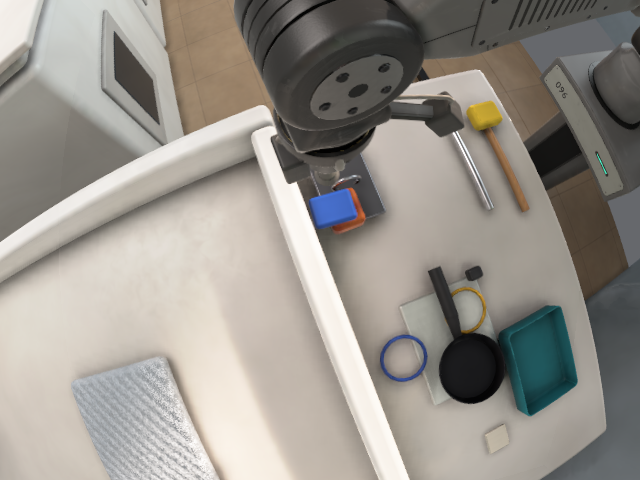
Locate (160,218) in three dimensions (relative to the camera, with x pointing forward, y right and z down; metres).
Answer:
(0.529, -0.275, -0.037)

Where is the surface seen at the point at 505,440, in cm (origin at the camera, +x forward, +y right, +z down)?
(44.6, 32.5, 35.1)

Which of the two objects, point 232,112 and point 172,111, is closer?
point 172,111

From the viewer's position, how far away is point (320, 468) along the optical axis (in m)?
0.46

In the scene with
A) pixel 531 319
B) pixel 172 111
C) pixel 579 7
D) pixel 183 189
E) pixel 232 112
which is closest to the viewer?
pixel 579 7

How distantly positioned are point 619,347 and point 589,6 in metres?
1.20

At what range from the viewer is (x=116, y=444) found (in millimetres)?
440

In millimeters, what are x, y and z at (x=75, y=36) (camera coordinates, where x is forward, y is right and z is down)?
(608, -662, -551)

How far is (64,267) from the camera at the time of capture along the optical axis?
20.53 inches

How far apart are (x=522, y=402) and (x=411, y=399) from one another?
0.634ft

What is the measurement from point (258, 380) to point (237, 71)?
161.3 cm

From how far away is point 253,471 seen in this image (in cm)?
45.8

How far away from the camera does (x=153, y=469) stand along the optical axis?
17.05 inches

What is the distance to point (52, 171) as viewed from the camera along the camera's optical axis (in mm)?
775

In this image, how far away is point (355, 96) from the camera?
0.13 metres

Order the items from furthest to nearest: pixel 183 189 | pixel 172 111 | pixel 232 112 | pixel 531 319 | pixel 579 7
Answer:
pixel 232 112
pixel 172 111
pixel 183 189
pixel 531 319
pixel 579 7

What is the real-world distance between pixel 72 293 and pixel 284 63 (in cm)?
63.9

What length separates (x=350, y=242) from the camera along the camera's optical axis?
514 millimetres

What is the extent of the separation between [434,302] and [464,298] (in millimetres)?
52

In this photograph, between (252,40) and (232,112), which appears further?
(232,112)

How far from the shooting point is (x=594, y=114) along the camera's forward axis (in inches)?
16.99

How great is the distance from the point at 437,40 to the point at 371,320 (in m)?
0.43

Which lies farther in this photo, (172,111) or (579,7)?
(172,111)
